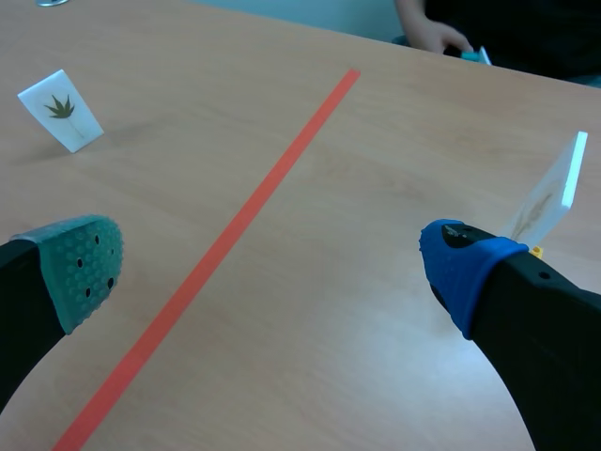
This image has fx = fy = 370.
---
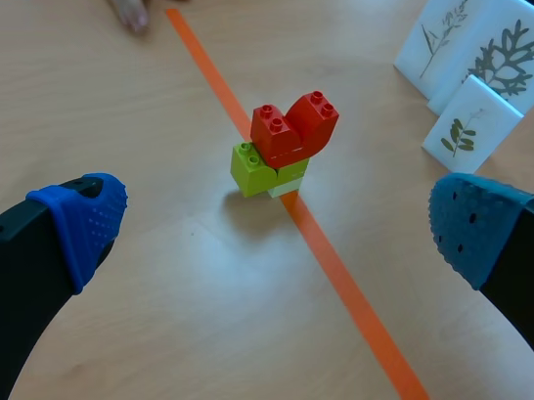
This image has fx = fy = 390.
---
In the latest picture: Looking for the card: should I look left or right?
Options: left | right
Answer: right
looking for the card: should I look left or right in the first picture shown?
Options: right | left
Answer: left
